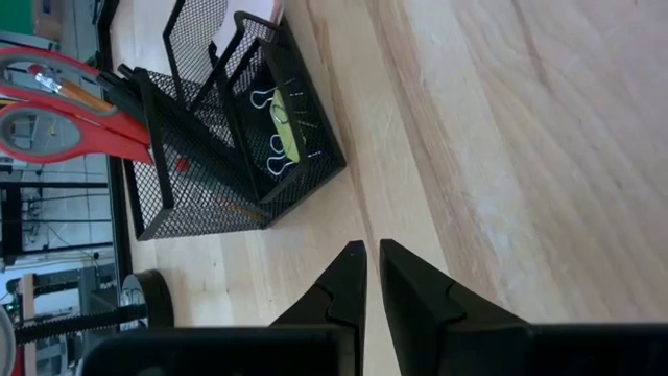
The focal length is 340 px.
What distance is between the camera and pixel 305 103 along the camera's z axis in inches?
9.27

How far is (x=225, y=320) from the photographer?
13.09 inches

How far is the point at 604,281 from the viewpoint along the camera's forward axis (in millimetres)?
130

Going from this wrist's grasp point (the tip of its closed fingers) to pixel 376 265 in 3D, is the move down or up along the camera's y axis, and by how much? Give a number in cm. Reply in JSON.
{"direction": "down", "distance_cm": 2.6}

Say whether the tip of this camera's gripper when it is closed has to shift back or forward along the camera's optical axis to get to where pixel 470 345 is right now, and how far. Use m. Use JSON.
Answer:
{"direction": "back", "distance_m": 0.061}

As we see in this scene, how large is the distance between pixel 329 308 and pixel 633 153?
5.18 inches

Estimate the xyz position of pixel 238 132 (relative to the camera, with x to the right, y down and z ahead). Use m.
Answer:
(-0.074, -0.045, 0.256)

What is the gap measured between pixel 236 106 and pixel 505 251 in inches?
8.47

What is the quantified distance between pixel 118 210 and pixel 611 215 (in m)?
0.64

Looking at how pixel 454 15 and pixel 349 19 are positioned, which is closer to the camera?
pixel 454 15

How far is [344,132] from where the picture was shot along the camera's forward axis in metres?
0.22

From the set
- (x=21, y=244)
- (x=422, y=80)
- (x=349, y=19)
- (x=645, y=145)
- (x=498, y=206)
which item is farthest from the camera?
(x=21, y=244)

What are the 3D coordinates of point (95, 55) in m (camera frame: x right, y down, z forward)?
(-0.440, -0.248, 0.610)

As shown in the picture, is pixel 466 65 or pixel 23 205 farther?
pixel 23 205

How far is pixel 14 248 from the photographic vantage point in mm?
2277

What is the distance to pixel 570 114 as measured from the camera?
0.449ft

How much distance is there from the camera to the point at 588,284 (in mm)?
133

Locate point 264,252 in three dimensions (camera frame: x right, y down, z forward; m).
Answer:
(-0.061, 0.051, 0.287)

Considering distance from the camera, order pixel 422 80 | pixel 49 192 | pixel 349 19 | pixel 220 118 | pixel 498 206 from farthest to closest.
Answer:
pixel 49 192 > pixel 220 118 > pixel 349 19 > pixel 422 80 > pixel 498 206

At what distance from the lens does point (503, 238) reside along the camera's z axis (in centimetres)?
15.5

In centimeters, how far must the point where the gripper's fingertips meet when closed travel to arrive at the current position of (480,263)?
8.1

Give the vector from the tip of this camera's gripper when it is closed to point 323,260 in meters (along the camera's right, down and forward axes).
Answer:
(-0.020, 0.029, 0.128)

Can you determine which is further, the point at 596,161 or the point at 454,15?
the point at 454,15

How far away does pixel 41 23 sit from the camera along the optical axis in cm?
475.4

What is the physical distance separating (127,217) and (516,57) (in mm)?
602

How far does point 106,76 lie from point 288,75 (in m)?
0.12
